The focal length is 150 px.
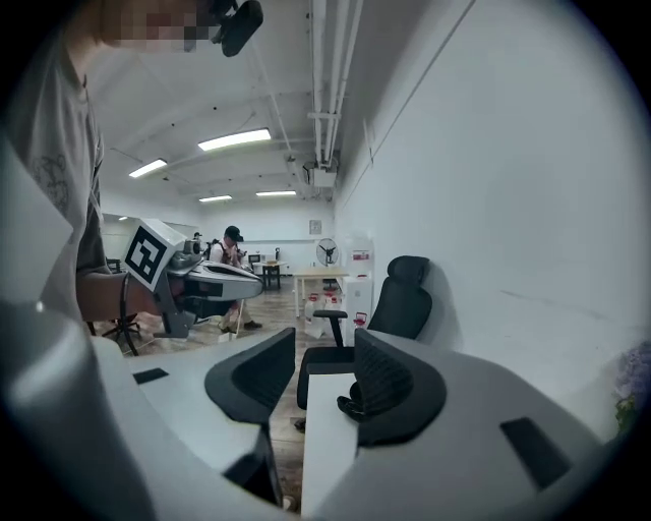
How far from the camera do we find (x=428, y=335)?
0.67 meters

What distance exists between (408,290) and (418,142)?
2.719 ft

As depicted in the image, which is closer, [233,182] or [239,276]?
[239,276]

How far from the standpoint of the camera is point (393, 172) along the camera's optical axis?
1039 millimetres

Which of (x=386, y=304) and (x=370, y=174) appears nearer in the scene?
(x=386, y=304)

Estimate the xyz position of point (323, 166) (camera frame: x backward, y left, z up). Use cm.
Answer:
(-283.4, 7.7, 184.7)

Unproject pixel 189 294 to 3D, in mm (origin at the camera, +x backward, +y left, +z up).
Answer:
(-157, 178, -47)

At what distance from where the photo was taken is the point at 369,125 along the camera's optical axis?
1.37 meters

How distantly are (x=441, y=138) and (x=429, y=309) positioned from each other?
765 mm

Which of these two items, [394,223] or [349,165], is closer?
[394,223]

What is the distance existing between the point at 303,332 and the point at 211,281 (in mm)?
2278

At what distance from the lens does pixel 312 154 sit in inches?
125.80

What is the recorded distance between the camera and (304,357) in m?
0.99

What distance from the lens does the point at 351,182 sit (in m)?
2.44

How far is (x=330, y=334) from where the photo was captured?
82.59 inches

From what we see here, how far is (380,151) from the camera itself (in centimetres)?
120.6

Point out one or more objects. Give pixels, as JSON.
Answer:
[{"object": "case", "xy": [350, 403]}]

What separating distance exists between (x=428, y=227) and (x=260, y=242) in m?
5.28
